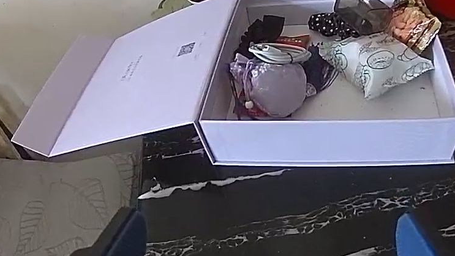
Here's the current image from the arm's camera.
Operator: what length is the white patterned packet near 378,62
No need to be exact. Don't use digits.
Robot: ten centimetres
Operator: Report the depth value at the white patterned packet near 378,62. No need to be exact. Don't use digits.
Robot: thirty-six centimetres
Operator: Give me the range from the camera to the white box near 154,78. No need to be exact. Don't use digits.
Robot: thirty-nine centimetres
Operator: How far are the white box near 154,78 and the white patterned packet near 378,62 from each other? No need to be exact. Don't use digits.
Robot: twenty-three centimetres
